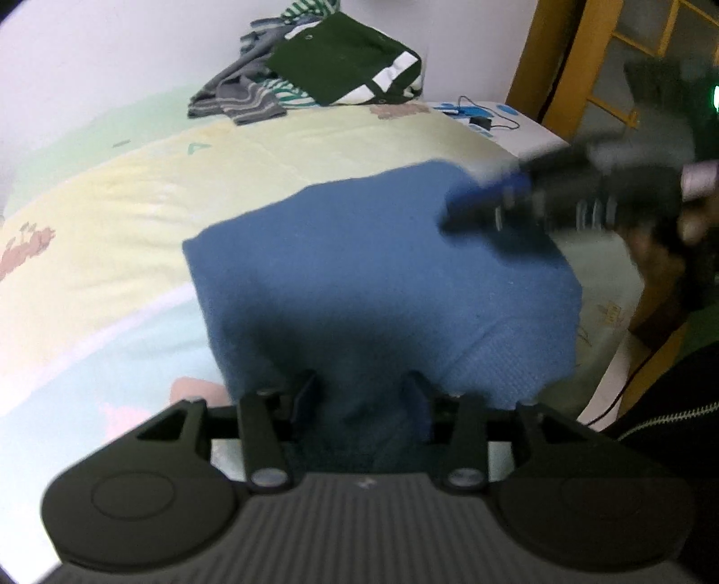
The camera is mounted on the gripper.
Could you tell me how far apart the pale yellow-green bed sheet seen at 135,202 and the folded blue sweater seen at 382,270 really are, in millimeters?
302 mm
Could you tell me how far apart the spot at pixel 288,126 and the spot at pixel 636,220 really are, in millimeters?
450 mm
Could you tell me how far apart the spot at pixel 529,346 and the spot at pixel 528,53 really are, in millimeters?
1512 mm
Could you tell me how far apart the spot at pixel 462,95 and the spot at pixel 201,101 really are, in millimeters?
945 mm
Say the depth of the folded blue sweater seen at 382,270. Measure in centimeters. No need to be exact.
18 cm
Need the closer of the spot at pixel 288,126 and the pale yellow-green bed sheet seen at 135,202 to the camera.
the pale yellow-green bed sheet seen at 135,202
